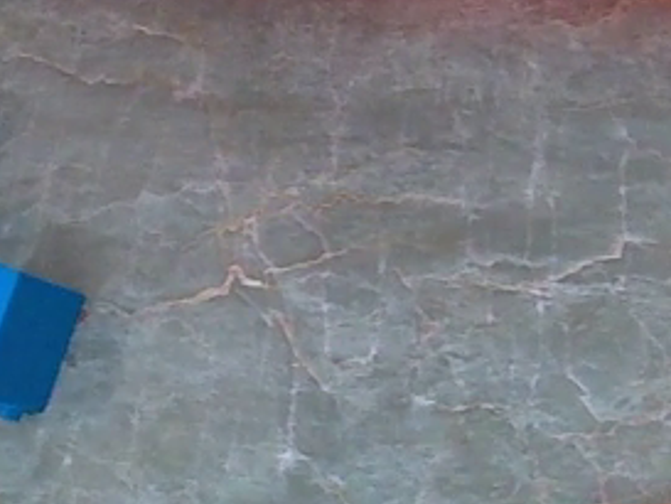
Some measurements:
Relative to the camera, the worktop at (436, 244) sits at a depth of 258 millimeters.
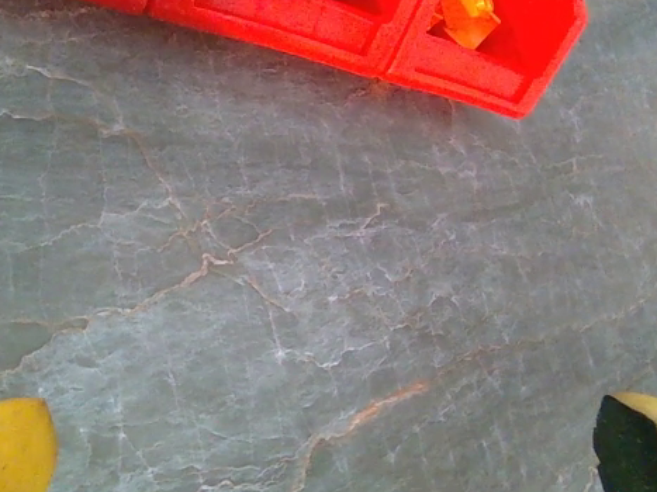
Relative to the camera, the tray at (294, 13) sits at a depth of 241 millimeters.
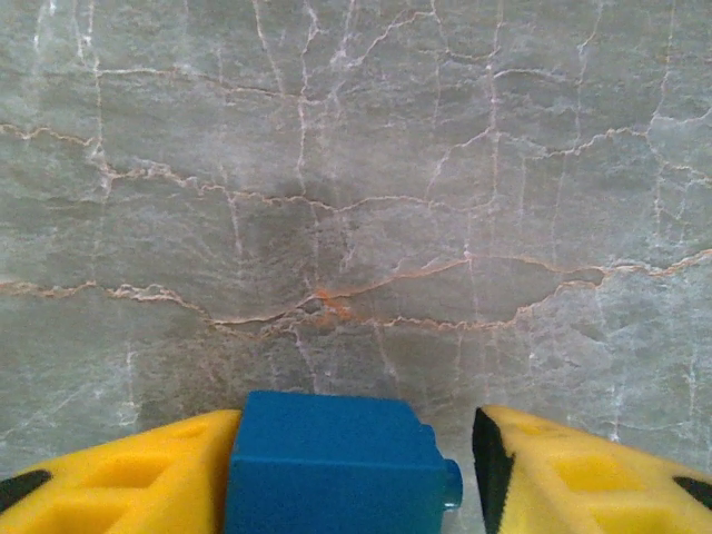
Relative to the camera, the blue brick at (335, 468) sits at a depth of 71 millimeters.
